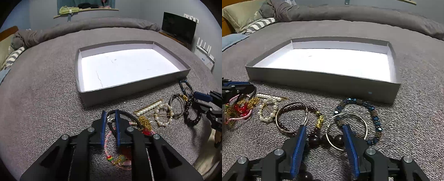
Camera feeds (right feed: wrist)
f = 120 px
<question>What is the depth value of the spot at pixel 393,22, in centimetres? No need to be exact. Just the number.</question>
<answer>67</answer>
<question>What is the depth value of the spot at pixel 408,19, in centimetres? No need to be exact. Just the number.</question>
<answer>63</answer>
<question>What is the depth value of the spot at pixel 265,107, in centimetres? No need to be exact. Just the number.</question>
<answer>17</answer>
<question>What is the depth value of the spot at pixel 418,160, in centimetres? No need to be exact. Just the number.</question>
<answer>11</answer>
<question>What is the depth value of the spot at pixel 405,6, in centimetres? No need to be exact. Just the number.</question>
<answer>154</answer>
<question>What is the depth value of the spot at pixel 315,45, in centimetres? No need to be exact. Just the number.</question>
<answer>34</answer>
